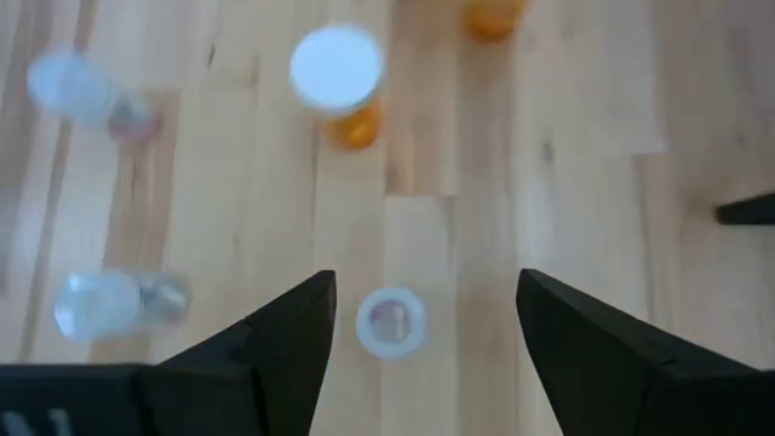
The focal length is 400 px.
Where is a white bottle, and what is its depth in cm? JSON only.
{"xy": [391, 310], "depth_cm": 23.5}
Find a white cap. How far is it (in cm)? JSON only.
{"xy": [337, 55], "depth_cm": 19.3}
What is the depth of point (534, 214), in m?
0.242
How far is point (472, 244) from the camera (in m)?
0.241
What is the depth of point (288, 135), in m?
0.258
